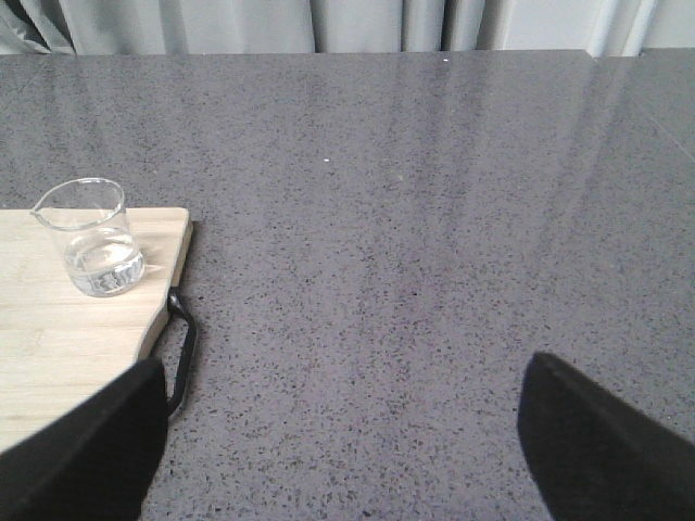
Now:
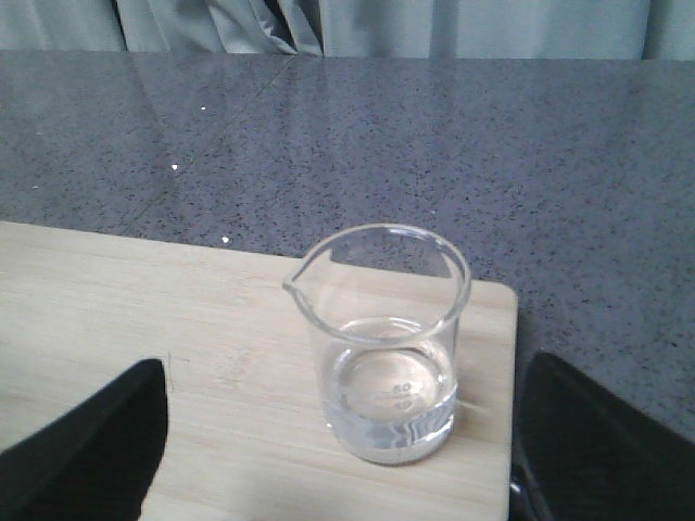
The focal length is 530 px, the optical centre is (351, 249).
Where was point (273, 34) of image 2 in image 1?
[26, 38]
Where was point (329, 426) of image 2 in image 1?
[76, 287]
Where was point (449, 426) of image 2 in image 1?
[141, 275]
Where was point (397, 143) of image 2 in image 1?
[134, 126]
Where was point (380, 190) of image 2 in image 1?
[119, 161]
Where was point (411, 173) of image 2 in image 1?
[142, 146]
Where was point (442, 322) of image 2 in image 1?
[111, 219]
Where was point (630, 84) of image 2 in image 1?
[300, 73]
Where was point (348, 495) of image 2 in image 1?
[86, 311]
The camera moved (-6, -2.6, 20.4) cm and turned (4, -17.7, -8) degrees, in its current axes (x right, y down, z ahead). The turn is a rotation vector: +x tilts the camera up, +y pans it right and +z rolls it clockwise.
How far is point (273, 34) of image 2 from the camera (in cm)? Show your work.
Match in image 1: (26, 38)
Lens distortion: small
Corrected for the turn = (26, 38) rotated by (-4, 17.7, 8) degrees = (250, 75)
Shift in y = 75 - 34 = 41 px
Pixels from centre = 75 - 249 = -174 px
Depth = (focal length * move down - pixels from centre * move ahead) / shift = (530 * (-2.6) - (-174) * 20.4) / 41 = (-1378 - (-3549.6)) / 41 = 2171.6 / 41 = 53.0 cm
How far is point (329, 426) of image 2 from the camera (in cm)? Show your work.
Match in image 1: (76, 287)
Lens distortion: small
Corrected for the turn = (76, 287) rotated by (-4, 17.7, 8) degrees = (254, 295)
Shift in y = 295 - 426 = -131 px
Pixels from centre = 295 - 249 = 46 px
Depth = (focal length * move down - pixels from centre * move ahead) / shift = (530 * (-2.6) - 46 * 20.4) / (-131) = (-1378 - 938.4) / (-131) = -2316.4 / (-131) = 17.7 cm
